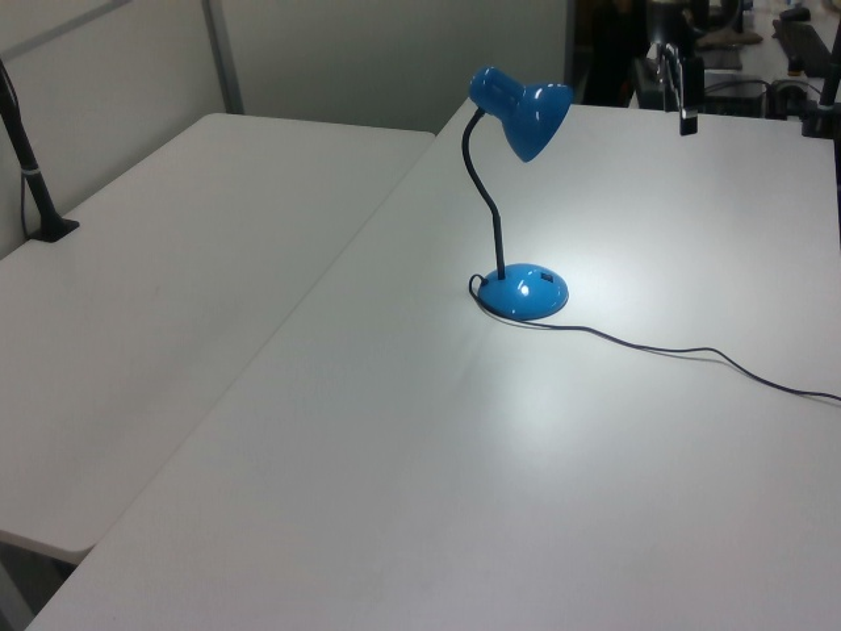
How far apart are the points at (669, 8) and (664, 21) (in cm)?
1.6
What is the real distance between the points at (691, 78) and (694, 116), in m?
0.052
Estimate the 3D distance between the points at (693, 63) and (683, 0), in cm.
7.6
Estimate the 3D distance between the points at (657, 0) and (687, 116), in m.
0.147
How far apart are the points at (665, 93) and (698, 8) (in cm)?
15.1
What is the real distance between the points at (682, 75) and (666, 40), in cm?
5.2
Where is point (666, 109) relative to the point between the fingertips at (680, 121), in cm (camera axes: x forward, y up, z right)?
3.4, 2.5, -0.7
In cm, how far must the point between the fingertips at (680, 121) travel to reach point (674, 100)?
4.5
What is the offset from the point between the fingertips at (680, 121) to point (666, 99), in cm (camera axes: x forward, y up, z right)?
2.6, 3.7, -1.0
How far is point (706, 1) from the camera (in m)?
0.975
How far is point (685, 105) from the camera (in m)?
0.996
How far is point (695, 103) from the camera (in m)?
0.995
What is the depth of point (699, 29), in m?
0.984
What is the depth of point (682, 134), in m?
1.043
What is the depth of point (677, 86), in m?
1.017
